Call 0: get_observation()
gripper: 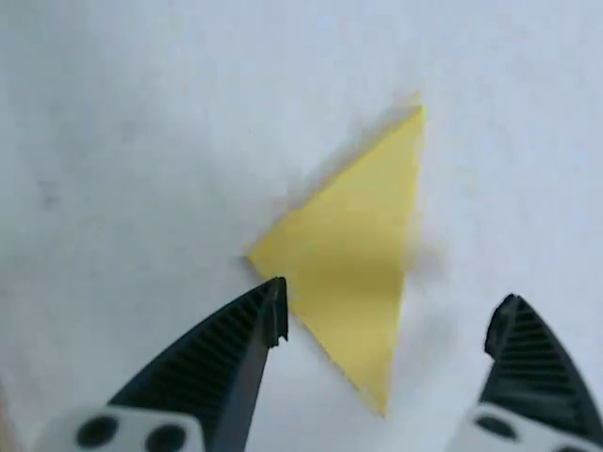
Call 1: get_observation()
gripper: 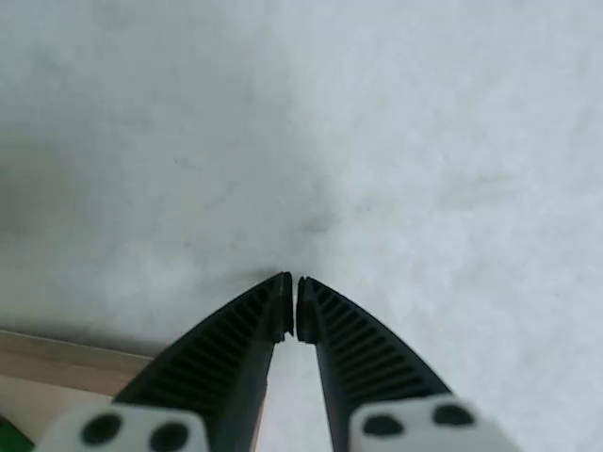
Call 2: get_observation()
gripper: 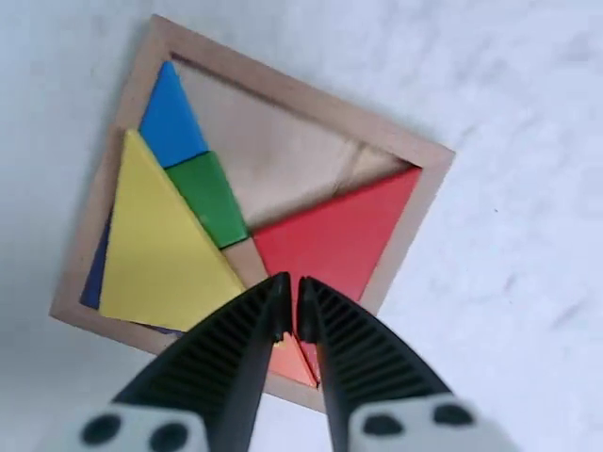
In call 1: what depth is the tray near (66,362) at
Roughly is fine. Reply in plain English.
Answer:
Somewhere near 138 millimetres.
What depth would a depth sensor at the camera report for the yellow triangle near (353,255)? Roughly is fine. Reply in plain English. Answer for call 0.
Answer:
Roughly 148 millimetres from the viewpoint.
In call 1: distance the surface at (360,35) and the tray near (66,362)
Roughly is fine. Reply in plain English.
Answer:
Just about 134 millimetres.
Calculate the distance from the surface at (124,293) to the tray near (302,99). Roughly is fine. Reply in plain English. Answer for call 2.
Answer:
They're about 110 millimetres apart.
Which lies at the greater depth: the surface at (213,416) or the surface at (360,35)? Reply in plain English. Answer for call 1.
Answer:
The surface at (360,35) lies farther out.
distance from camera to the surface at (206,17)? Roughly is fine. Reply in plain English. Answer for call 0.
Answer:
Roughly 131 millimetres.
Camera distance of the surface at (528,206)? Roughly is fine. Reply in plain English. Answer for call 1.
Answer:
124 millimetres or so.
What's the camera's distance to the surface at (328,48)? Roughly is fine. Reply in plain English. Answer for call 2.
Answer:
It's roughly 176 millimetres from the lens.
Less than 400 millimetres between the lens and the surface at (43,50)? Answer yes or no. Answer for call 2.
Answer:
Yes.
